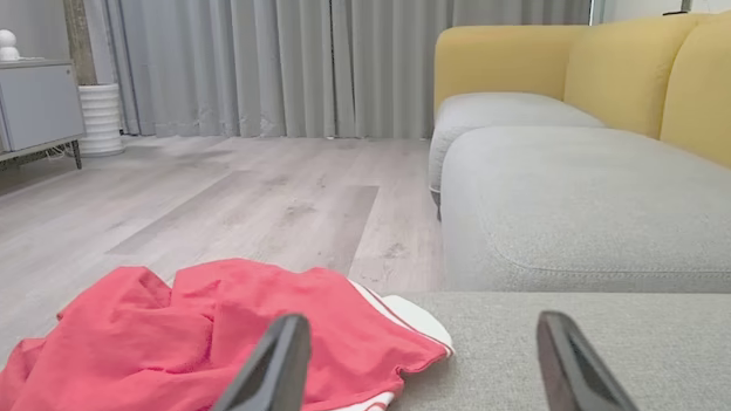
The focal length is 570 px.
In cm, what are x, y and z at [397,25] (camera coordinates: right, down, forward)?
(20.7, -108.7, 366.6)

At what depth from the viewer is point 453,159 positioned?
4.646 ft

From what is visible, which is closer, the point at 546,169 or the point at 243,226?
the point at 546,169

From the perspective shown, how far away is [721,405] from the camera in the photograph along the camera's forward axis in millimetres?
282

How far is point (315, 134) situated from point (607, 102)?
2163 millimetres

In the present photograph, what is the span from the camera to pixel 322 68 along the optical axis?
376.0cm

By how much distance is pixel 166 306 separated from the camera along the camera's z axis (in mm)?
348

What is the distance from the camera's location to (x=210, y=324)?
33.5cm

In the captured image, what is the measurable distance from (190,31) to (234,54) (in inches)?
11.61

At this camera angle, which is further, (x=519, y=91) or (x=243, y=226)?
(x=519, y=91)

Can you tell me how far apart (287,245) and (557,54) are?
5.763 ft

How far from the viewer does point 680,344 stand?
1.149 feet

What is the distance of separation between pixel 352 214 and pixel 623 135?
992 millimetres

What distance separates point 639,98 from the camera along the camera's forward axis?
1.722 m

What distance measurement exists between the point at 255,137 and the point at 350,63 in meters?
0.753

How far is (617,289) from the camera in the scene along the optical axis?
61.8 centimetres

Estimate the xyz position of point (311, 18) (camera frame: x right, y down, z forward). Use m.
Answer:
(-0.318, -1.123, 3.703)

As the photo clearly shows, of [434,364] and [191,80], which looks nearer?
[434,364]

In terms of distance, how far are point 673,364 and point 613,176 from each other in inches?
24.71

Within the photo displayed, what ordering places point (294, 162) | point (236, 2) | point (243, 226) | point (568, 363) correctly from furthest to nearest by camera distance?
point (236, 2) → point (294, 162) → point (243, 226) → point (568, 363)

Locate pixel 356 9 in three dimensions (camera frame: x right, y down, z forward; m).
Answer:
(-0.041, -1.170, 3.672)

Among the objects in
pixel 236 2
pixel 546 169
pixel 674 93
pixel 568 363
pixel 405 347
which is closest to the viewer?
pixel 568 363

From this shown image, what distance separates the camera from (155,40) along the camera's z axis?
3.811 metres
